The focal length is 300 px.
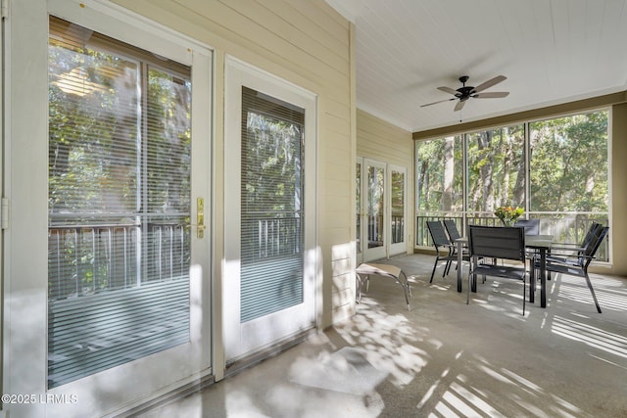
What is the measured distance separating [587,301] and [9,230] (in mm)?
5140

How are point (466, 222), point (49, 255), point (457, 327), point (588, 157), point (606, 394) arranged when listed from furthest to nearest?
point (466, 222) > point (588, 157) > point (457, 327) > point (606, 394) > point (49, 255)

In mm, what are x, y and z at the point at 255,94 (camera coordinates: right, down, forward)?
(-421, -827, 2152)

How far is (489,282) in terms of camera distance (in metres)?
4.50

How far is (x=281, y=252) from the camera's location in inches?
93.0

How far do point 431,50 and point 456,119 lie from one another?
3298mm

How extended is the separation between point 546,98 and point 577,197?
186cm

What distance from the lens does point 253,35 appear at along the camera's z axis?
2.11m

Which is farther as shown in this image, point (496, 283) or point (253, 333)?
point (496, 283)

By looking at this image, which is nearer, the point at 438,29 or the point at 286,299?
the point at 286,299

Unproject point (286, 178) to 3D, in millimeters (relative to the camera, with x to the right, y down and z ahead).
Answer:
(-215, -243, 2383)

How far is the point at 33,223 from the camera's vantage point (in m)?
1.27

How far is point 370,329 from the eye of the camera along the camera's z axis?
2.71 meters

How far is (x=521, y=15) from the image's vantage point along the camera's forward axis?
304 centimetres

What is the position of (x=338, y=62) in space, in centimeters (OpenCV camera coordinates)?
(24, -143, 290)

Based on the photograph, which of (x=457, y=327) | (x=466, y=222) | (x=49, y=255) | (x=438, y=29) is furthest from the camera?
(x=466, y=222)

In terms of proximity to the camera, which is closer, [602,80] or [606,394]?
[606,394]

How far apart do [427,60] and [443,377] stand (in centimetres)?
374

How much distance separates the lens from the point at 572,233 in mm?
5375

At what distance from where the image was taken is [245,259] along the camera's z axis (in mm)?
2105

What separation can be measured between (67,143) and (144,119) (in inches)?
14.7

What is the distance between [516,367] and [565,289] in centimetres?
287

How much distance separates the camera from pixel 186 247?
1.78 meters
